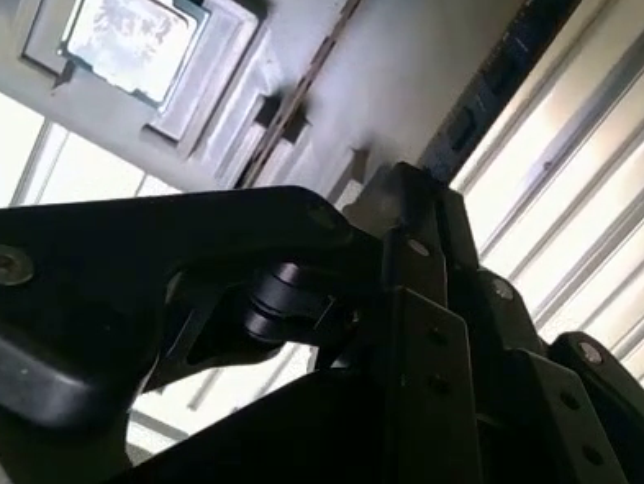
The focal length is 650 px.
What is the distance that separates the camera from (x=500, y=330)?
0.103 meters

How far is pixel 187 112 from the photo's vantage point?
0.217m

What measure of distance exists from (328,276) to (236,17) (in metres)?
0.123

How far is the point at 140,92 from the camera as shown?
0.213 m

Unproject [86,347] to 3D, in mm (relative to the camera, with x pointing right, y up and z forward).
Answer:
(-25, -11, 72)

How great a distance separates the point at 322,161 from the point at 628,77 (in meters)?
0.110

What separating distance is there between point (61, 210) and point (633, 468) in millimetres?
88

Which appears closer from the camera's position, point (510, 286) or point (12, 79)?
point (510, 286)

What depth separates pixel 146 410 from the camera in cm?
30.9

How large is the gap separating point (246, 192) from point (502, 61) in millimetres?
81

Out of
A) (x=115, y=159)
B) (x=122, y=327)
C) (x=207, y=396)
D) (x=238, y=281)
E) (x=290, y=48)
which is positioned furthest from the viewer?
(x=207, y=396)

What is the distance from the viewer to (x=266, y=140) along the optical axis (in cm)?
21.0

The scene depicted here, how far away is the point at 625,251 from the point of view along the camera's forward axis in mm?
243

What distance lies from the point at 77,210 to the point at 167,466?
0.037 meters

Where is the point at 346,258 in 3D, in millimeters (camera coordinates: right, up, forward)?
(4, -3, 109)

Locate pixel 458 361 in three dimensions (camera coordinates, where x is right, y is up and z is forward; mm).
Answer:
(18, -16, 86)

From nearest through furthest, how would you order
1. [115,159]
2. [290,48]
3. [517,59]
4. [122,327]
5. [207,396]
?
[122,327]
[517,59]
[290,48]
[115,159]
[207,396]

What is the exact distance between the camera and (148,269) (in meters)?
0.085

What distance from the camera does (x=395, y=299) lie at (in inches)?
3.66

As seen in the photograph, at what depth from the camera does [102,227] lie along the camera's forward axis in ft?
0.289

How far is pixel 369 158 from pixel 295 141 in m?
0.029

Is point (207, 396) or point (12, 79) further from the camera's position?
point (207, 396)
